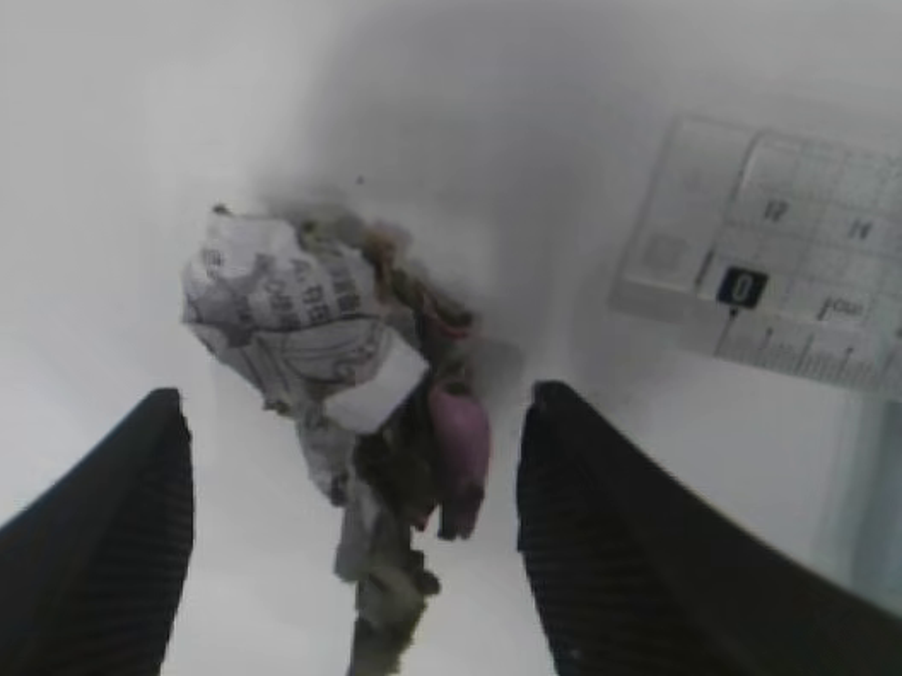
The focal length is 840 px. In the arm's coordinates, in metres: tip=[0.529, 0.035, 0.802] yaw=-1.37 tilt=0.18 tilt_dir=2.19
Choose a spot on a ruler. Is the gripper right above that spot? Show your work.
Ruler: at (767, 244)
Where the gripper would land: (350, 410)
Gap right in the picture ≈ 0.051 m
Gap up in the picture ≈ 0.030 m
Picture right, in the arm's axes = (cos(yaw), sin(yaw)) = (cos(-1.37), sin(-1.37)) = (0.199, -0.980)
Picture up, in the arm's axes = (-sin(yaw), cos(yaw)) = (0.980, 0.199)
Move = gap right × picture right + gap up × picture up = 0.051 × (0.199, -0.980) + 0.030 × (0.980, 0.199) = (0.040, -0.044) m
New position = tip + move = (0.529, 0.035) + (0.040, -0.044) = (0.569, -0.009) m
Length of the move = √(0.040² + (-0.044)²) = 0.059 m
Lined up (within 0.02 m)? 0.059 ≥ 0.02, so no
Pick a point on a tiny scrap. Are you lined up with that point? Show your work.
Tiny scrap: at (349, 343)
Where the gripper would land: (350, 410)
Gap right in the picture ≈ -0.001 m
Gap up in the picture ≈ 0.009 m
Picture right, in the arm's axes = (cos(yaw), sin(yaw)) = (cos(-1.37), sin(-1.37)) = (0.199, -0.980)
Picture up, in the arm's axes = (-sin(yaw), cos(yaw)) = (0.980, 0.199)
Move = gap right × picture right + gap up × picture up = -0.001 × (0.199, -0.980) + 0.009 × (0.980, 0.199) = (0.009, 0.003) m
New position = tip + move = (0.529, 0.035) + (0.009, 0.003) = (0.538, 0.038) m
Length of the move = √(0.009² + 0.003²) = 0.009 m
Lined up (within 0.02 m)? 0.009 < 0.02, so yes
